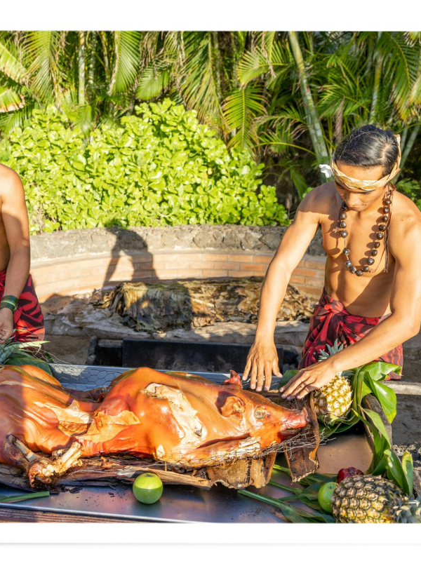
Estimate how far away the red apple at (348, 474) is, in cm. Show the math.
Opposite edges: (335, 481), (362, 471)
Physical size ≈ 13.1 cm
Size in the image = √((362 − 335)² + (481 − 471)²) = 29 px
Focal length ≈ 560 px
Depth = focal length × physical size / size in the image = 560 × 13.1 / 29 = 253.0 cm
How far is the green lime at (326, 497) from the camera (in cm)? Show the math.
Opposite edges: (331, 481), (326, 512)
Physical size ≈ 14.0 cm
Size in the image = √((331 − 326)² + (512 − 481)²) = 31 px
Depth = focal length × physical size / size in the image = 560 × 14.0 / 31 = 252.9 cm
